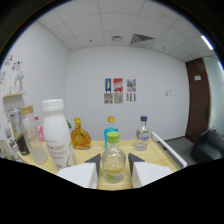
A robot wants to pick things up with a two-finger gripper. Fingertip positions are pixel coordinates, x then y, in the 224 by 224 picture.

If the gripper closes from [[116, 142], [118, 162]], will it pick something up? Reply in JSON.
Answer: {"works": true}

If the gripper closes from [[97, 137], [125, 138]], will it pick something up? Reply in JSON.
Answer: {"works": false, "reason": "misses"}

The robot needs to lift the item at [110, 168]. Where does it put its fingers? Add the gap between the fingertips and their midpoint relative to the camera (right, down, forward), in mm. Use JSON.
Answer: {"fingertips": [[94, 152], [132, 151]], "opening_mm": 56, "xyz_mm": [2, 59, 119]}

